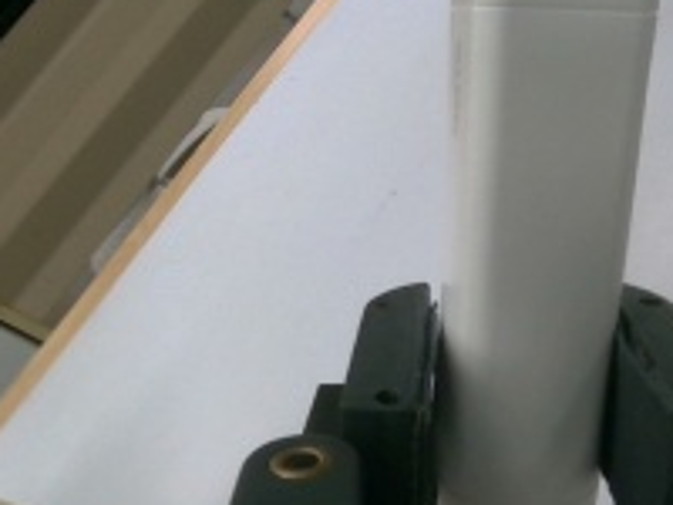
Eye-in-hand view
**Need depth of the white tube near (550, 203) from the camera. (in mm) A rough figure will do.**
79

**I need to know which of the spot at (139, 476) and the spot at (344, 18) is farther from the camera.**
spot at (344, 18)

**Compute the depth of the spot at (62, 405) in camera coordinates. (in mm) A rough figure will do.**
369

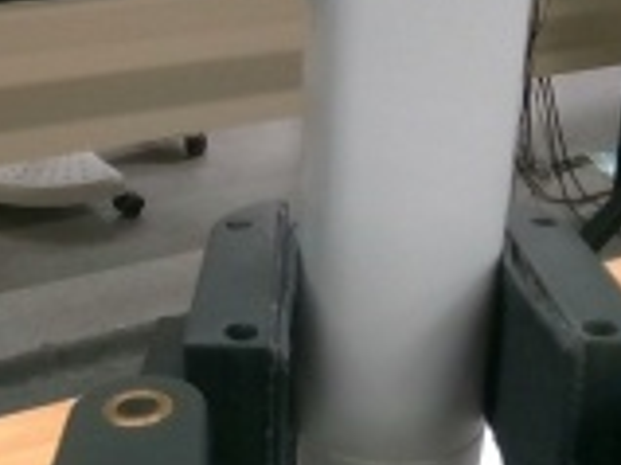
**Need depth of the spot at (80, 68) from the camera. (in mm) A rough figure will do.**
1360

**I need to know which of the spot at (337, 252) and the spot at (68, 291) is farther from the camera.**
spot at (68, 291)

**Compute the depth of the tube near (427, 48) in camera coordinates. (in mm) A rough figure will do.**
82

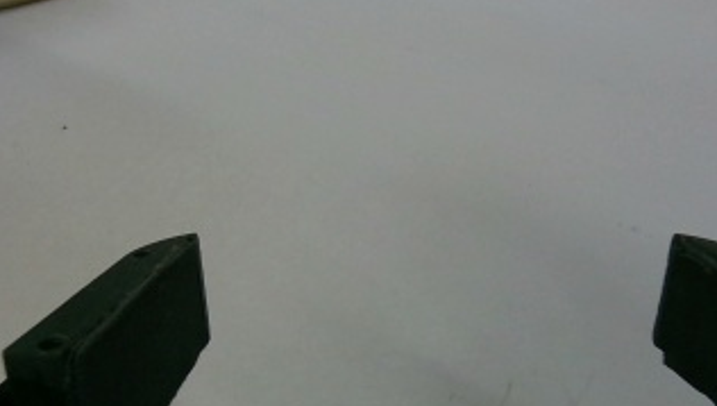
**Need depth of the spot at (57, 241) from the camera. (in mm) A rough figure will do.**
199

**I need to know which of the spot at (375, 1) and the spot at (309, 404) is farther from the camera.**
spot at (375, 1)

**Compute the depth of the spot at (409, 250) in camera coordinates. (in mm) A rough figure will do.**
178

